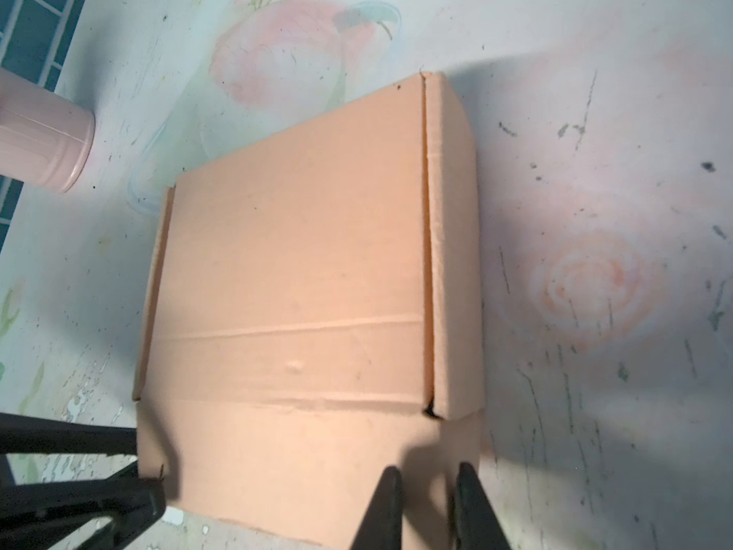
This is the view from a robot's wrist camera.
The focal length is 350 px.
[request] how far away is the spot at pixel (49, 181) from the camera in this shot
1. 62.1 centimeters
2. 41.8 centimeters
[reply] 2
[request] In this picture, how far from the camera is the spot at pixel (193, 260)?
1. 17.2 centimeters
2. 8.3 centimeters
[reply] 1
[request] Less than 17 centimeters from the camera: is that where the spot at pixel (391, 494) is?
1. Yes
2. No
[reply] 1
[request] I want to know how far the spot at pixel (126, 93) is from the camera.
1. 39.4 centimeters
2. 85.9 centimeters
[reply] 1
[request] Estimate the camera's range to the spot at pixel (502, 464).
1. 11.6 centimeters
2. 6.9 centimeters
[reply] 1
[request] What is the distance between the camera and the spot at pixel (634, 125)?
1. 2.7 centimeters
2. 11.1 centimeters
3. 5.5 centimeters
[reply] 2
[request] Depth estimate for the spot at pixel (529, 514), please.
1. 77.0 centimeters
2. 10.7 centimeters
3. 20.7 centimeters
4. 40.0 centimeters
[reply] 2
[request] Say how far the spot at pixel (634, 125) is from the spot at pixel (502, 464).
1. 5.5 centimeters
2. 12.1 centimeters
3. 2.5 centimeters
[reply] 2
